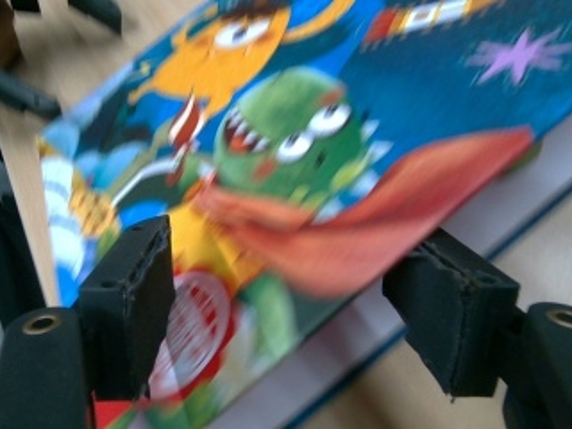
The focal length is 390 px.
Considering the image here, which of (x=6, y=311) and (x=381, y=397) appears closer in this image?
(x=381, y=397)

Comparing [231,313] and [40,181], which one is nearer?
[231,313]

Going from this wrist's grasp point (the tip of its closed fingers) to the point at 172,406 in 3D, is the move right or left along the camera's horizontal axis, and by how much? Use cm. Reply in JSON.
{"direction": "left", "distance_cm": 2.8}

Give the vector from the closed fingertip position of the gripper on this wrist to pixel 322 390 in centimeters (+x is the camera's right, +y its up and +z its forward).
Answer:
(1.4, -5.1, 1.5)

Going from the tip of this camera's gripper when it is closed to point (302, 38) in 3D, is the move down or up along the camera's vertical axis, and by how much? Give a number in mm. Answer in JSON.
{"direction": "up", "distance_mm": 82}

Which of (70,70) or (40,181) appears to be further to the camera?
(70,70)

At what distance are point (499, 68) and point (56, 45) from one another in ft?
1.02

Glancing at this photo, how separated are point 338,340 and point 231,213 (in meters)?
0.06

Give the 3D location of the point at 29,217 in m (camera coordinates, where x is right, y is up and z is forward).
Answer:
(-0.144, -0.002, 0.204)

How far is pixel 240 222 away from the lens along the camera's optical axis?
0.417ft

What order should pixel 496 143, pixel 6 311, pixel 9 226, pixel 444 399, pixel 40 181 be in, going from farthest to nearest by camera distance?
1. pixel 9 226
2. pixel 6 311
3. pixel 40 181
4. pixel 444 399
5. pixel 496 143

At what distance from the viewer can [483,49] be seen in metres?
0.12

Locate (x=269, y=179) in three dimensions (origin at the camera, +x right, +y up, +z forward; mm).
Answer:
(-6, 11, 119)

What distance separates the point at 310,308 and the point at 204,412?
0.129 ft

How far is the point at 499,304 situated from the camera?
0.07 meters

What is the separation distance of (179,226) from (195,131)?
47mm

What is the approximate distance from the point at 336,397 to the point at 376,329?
1.00 inches

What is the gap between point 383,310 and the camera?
5.34 inches

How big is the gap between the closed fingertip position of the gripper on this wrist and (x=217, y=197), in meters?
0.04

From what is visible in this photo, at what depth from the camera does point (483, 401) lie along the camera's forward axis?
11.1 centimetres

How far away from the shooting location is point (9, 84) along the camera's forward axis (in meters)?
0.21

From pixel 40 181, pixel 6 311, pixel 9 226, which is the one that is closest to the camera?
pixel 40 181

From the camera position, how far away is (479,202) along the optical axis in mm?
145

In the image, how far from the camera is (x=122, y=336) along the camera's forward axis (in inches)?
2.51

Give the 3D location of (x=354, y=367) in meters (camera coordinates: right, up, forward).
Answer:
(0.022, -0.050, 0.129)

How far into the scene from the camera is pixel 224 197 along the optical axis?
0.446ft
